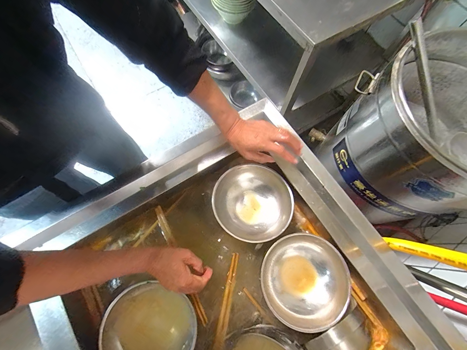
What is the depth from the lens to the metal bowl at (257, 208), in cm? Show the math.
Edge pixels: (211, 203), (294, 203)
Physical size across the view ~ 19.5 cm
Size in pixels = 294 - 211 = 83 px
Focal length ~ 220 px
Distance from the camera = focal length * physical size / size in pixels = 220 * 19.5 / 83 = 51.7 cm
